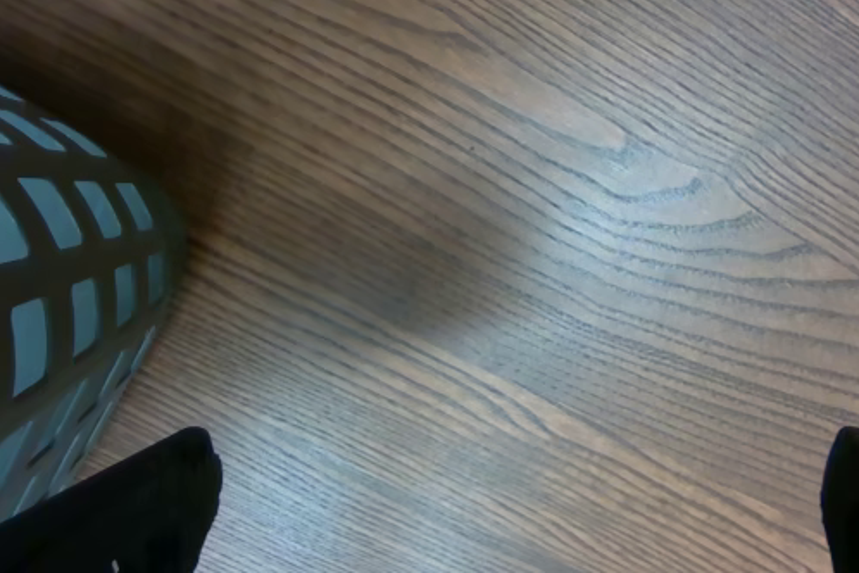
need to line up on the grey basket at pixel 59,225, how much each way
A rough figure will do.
Left 11 cm / up 2 cm.
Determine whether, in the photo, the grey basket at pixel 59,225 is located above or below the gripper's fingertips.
Above.
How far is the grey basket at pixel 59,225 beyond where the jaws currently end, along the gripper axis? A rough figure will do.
6 cm.
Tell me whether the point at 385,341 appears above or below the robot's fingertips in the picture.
Above.
